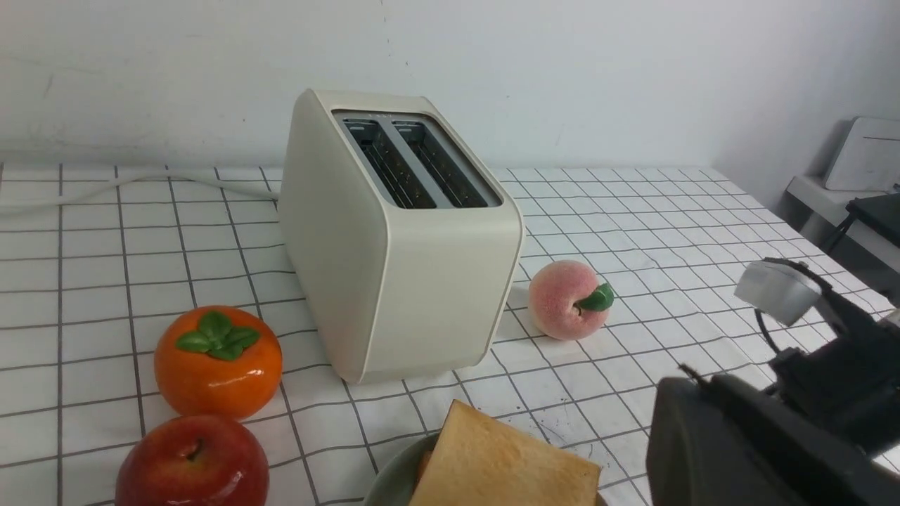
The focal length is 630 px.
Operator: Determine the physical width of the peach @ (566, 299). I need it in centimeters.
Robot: ~8 centimeters.
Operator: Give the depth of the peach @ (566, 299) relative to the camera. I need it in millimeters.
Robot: ~571 millimeters.
